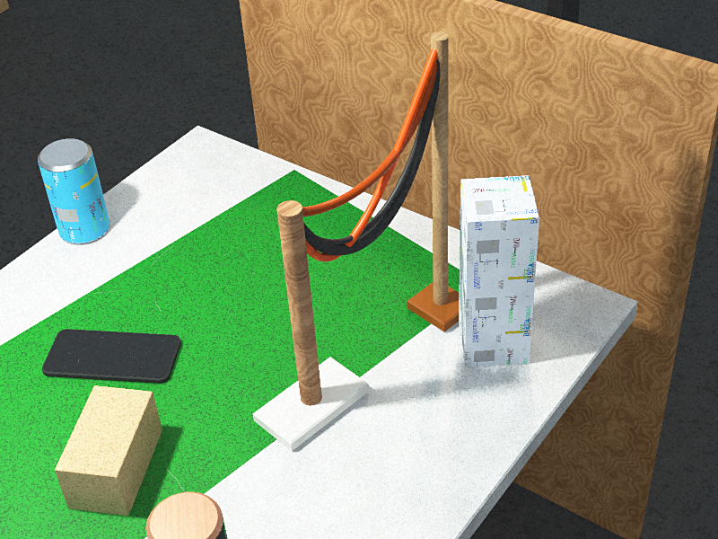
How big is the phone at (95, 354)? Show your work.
True span ≈ 14.8 cm
Opposite edges: (48, 352), (175, 359)
Span in pixels = √((175 − 48)² + (359 − 352)²) = 127 px
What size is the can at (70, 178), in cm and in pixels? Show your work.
True span ≈ 13.2 cm
Opposite edges: (61, 140), (86, 242)
Span in pixels = √((86 − 61)² + (242 − 140)²) = 105 px
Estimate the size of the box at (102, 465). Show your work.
True span ≈ 12.6 cm
Opposite edges: (85, 509), (132, 390)
Span in pixels = √((132 − 85)² + (509 − 390)²) = 128 px
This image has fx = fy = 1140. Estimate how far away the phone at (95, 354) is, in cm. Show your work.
Depth = focal length × true span ÷ span in pixels = 1140 × 14.8 ÷ 127 = 132.9 cm
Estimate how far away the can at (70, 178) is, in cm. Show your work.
Depth = focal length × true span ÷ span in pixels = 1140 × 13.2 ÷ 105 = 143.3 cm
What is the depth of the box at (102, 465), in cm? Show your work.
Depth = focal length × true span ÷ span in pixels = 1140 × 12.6 ÷ 128 = 112.2 cm
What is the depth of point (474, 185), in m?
1.17
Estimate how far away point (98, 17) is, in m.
3.18
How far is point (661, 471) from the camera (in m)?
1.92
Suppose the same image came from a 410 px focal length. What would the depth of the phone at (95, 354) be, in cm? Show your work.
Depth = focal length × true span ÷ span in pixels = 410 × 14.8 ÷ 127 = 47.8 cm
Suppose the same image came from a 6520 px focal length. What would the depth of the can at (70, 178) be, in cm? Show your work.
Depth = focal length × true span ÷ span in pixels = 6520 × 13.2 ÷ 105 = 819.7 cm
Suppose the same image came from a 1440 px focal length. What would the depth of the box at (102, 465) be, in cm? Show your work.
Depth = focal length × true span ÷ span in pixels = 1440 × 12.6 ÷ 128 = 141.8 cm
